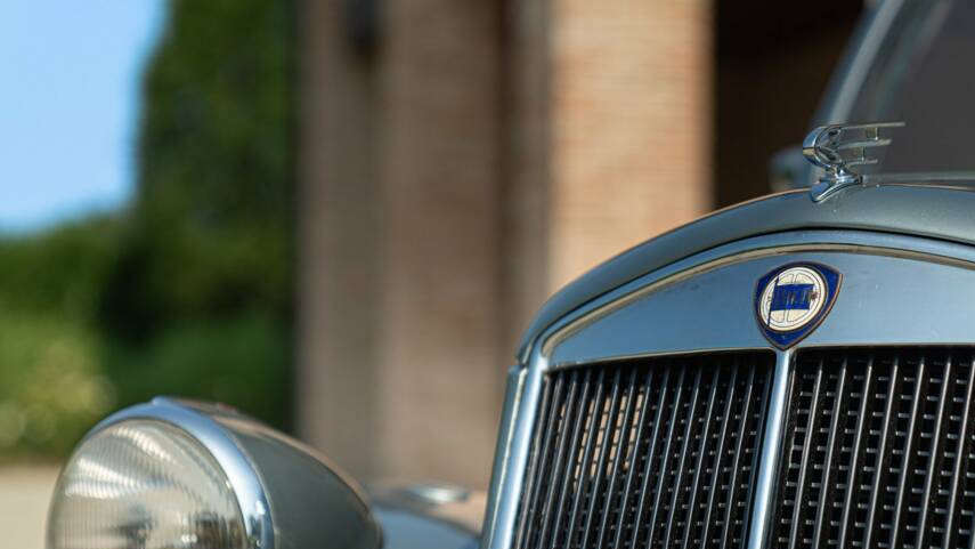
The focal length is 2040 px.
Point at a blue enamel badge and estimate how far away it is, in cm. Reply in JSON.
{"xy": [795, 300], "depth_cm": 139.2}
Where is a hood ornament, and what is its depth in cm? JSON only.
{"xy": [843, 153], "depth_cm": 147.4}
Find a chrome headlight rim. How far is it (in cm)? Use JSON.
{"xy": [252, 534], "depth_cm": 154.7}
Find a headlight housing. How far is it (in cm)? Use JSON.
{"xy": [198, 546], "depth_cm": 155.4}
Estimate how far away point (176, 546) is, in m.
1.56
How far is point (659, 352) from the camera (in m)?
1.46
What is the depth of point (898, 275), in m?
1.36
